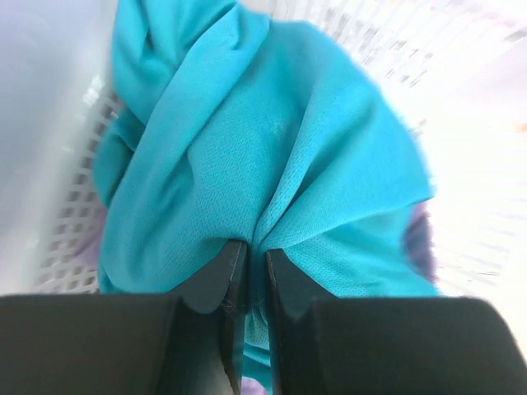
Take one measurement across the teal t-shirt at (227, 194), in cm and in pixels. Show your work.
True size ≈ 17.8 cm
Edge pixels: (98, 194), (432, 194)
Size in the image = 432 − 98 = 334 px
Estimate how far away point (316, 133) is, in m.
0.135
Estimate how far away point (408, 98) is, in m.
0.260
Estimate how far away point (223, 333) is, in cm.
6.6
